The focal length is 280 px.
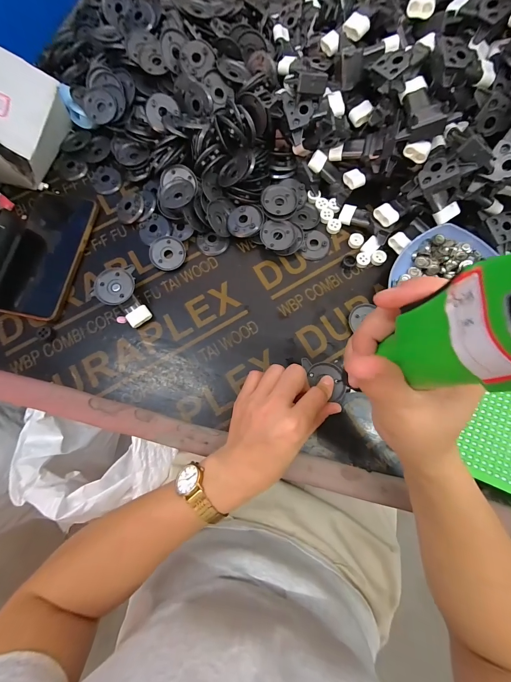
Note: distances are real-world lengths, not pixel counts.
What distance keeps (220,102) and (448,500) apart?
46.1 cm

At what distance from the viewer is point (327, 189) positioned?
370 mm

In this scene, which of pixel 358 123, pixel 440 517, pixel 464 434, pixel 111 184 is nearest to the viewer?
pixel 440 517

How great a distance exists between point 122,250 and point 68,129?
20.4 cm

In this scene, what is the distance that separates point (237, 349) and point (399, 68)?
328 millimetres

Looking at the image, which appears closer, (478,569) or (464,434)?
(478,569)

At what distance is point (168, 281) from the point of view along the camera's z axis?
34.9 centimetres

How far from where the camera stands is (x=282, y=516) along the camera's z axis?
449 millimetres

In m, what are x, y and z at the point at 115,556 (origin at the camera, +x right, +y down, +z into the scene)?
(-0.122, 0.188, 0.248)

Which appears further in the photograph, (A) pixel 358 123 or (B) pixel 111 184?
(B) pixel 111 184

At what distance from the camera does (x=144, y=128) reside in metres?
0.37

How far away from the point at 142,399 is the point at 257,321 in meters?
0.16

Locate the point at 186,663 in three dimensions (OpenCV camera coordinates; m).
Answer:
(-0.046, 0.216, 0.191)

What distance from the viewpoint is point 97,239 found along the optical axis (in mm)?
364

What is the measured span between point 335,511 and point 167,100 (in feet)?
1.99

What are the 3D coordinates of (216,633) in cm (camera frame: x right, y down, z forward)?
(-3.0, 22.2, 21.6)

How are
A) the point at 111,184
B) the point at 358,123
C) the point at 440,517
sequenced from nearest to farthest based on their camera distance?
the point at 440,517 → the point at 358,123 → the point at 111,184

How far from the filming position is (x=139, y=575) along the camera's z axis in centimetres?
25.0

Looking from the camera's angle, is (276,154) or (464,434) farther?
(276,154)

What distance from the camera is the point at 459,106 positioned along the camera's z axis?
0.987 ft

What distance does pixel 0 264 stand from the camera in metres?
0.33

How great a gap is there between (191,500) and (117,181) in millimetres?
396

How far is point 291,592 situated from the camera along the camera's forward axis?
1.098ft
